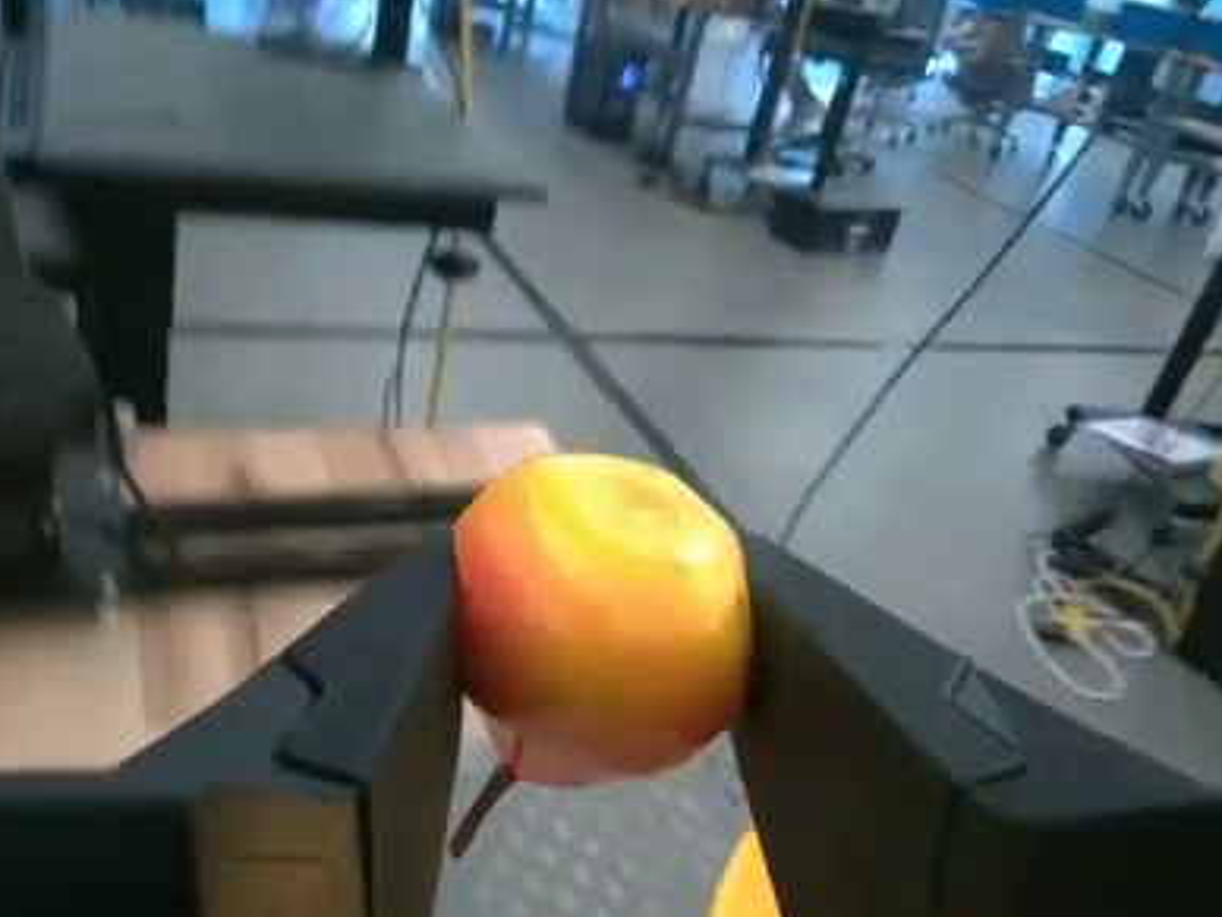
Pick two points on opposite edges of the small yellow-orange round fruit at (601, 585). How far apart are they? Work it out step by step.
Physical size ≈ 3.0 cm
Opposite edges: (595, 456), (612, 777)
Apparent size = √((612 - 595)² + (777 - 456)²) = 321 px
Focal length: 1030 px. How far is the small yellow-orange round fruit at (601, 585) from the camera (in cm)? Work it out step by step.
Distance = focal length × physical size / apparent size = 1030 × 3.0 / 321 = 9.6 cm
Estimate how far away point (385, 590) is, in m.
0.09
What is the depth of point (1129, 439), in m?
2.90
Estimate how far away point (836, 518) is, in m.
2.57
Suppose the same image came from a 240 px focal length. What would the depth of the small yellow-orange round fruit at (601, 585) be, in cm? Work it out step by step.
Distance = focal length × physical size / apparent size = 240 × 3.0 / 321 = 2.2 cm
